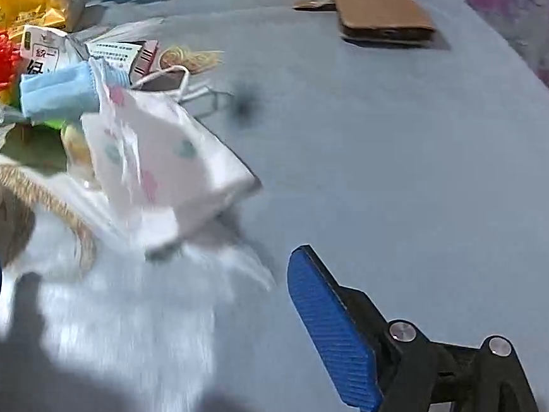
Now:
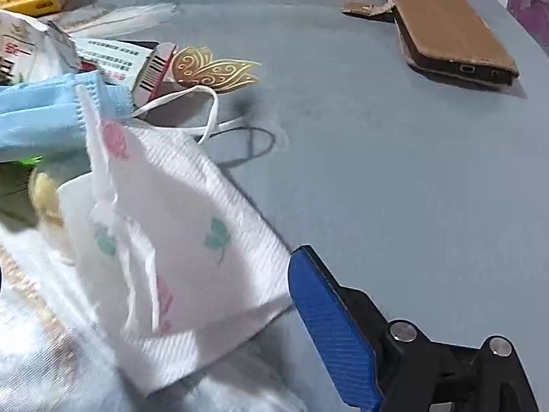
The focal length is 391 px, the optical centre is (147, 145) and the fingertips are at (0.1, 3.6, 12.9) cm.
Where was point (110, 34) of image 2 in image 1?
[111, 40]
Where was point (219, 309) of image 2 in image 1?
[189, 194]
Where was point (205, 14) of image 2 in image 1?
[186, 22]
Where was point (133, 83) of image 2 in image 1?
[129, 68]
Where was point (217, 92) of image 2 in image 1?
[190, 71]
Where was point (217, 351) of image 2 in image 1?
[191, 221]
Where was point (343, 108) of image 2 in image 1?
[290, 74]
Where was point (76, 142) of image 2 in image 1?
[92, 103]
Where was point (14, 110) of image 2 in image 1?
[49, 86]
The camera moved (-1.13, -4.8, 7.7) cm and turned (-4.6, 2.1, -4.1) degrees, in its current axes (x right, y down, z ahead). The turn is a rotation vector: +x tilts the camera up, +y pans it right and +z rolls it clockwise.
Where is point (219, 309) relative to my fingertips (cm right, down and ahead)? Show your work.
In image 1: (189, 194)
Lens distortion: too large to triangulate
Depth by eye ~ 12.8 cm
Right of the camera ~ 2.6 cm
Down from the camera ~ 5.8 cm
From the fingertips = (right, down, depth) - fingertips = (2.6, 5.8, 12.8) - (0.1, 3.6, 12.9) = (2.5, 2.2, -0.1) cm
Between the fingers? no
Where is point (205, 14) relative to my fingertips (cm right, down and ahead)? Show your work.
In image 1: (186, 22)
Lens distortion: small
Corrected for the turn = (186, 22) rotated by (4.6, -2.1, 4.1) degrees = (183, -10)
Disparity in y = -10 - 14 = -24 px
Pixels from centre = -10 - 145 = -155 px
Depth = (focal length * move down - pixels from centre * move ahead) / disparity = (391 * (-4.8) - (-155) * 7.7) / (-24) = (-1876.8 - (-1193.5)) / (-24) = -683.3 / (-24) = 28.5 cm
Right of the camera ~ 4.5 cm
Down from the camera ~ -10.0 cm
From the fingertips = (right, down, depth) - fingertips = (4.5, -10.0, 28.5) - (0.1, 3.6, 12.9) = (4.4, -13.6, 15.6) cm
Between the fingers? no
